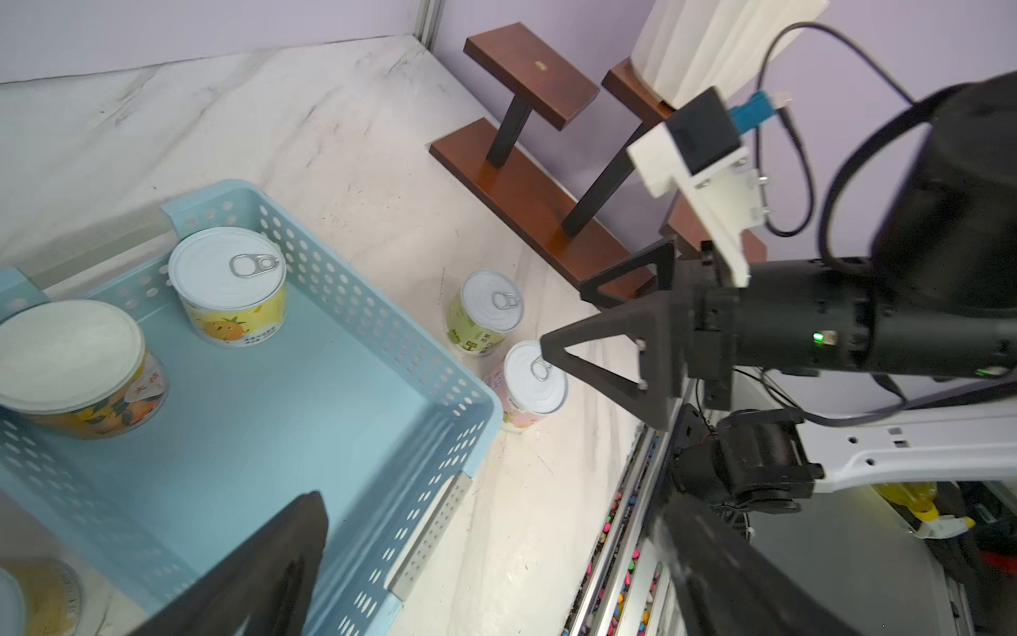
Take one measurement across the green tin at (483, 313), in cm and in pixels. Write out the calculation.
True size: about 6.7 cm
Edges: (455, 296), (510, 330)
Size in the image = sqrt((510 - 455)^2 + (330 - 296)^2) = 65 px
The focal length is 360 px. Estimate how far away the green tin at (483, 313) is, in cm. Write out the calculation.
Depth = focal length * true size / size in the image = 360 * 6.7 / 65 = 37.1 cm
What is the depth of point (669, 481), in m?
0.44
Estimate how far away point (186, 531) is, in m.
0.25
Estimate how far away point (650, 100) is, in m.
0.37
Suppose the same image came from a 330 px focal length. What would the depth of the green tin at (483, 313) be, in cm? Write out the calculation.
Depth = focal length * true size / size in the image = 330 * 6.7 / 65 = 34.0 cm
